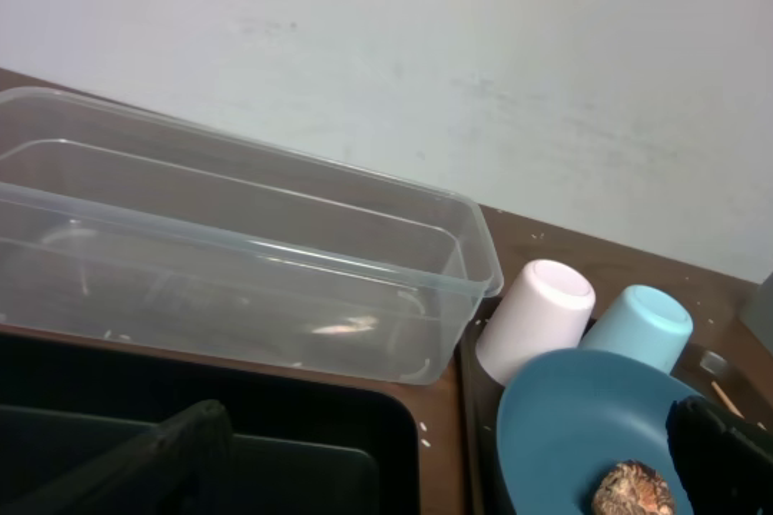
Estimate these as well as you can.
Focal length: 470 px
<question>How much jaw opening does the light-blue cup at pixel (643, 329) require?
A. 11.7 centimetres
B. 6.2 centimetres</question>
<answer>B.</answer>
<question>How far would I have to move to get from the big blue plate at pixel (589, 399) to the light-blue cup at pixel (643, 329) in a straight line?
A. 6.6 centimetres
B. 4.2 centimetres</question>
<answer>A.</answer>
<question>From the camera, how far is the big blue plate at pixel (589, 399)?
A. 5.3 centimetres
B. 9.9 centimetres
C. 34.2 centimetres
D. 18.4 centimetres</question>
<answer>C.</answer>
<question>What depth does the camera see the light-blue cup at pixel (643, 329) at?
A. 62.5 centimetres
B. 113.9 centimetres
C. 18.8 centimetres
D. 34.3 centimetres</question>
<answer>D.</answer>
